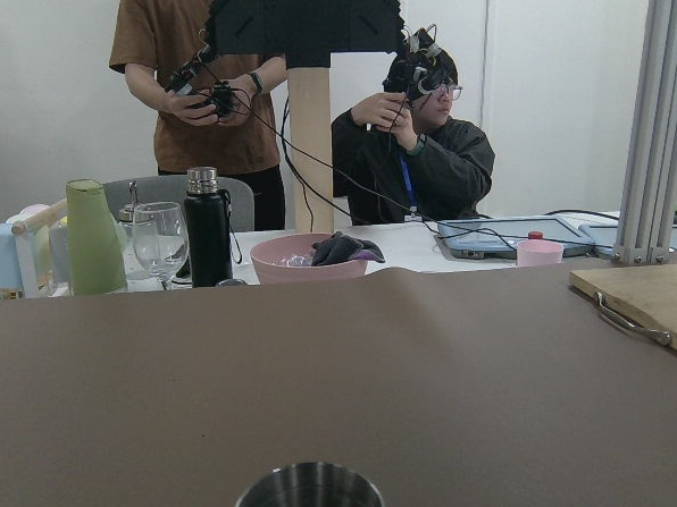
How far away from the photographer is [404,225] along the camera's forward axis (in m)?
1.39

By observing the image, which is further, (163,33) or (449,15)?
(449,15)

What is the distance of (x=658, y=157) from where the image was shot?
0.68 meters

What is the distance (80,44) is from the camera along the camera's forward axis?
2237 millimetres

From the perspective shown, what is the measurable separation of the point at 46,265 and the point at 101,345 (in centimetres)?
35.5

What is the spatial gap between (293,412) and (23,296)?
58.1cm

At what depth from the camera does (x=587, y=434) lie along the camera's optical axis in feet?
1.25

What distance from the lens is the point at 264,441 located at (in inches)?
14.97

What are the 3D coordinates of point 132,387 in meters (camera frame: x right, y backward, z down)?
(-0.178, -0.455, 0.116)

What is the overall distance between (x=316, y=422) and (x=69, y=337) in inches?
12.15

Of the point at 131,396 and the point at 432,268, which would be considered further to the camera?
the point at 432,268

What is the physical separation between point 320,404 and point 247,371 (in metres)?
0.09

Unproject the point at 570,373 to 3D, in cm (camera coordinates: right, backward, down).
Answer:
(20.4, -46.2, 10.6)

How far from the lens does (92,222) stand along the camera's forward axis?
69.4 cm

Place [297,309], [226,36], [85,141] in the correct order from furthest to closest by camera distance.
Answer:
1. [85,141]
2. [226,36]
3. [297,309]

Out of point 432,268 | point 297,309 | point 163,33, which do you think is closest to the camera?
point 297,309

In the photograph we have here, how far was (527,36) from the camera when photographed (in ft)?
8.39

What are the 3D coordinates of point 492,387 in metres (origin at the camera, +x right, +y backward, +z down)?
(0.129, -0.443, 0.113)

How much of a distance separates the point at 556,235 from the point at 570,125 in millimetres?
1840

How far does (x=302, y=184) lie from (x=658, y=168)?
76.1 cm

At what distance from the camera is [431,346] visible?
51.6 centimetres

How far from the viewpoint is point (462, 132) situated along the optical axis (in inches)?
63.27
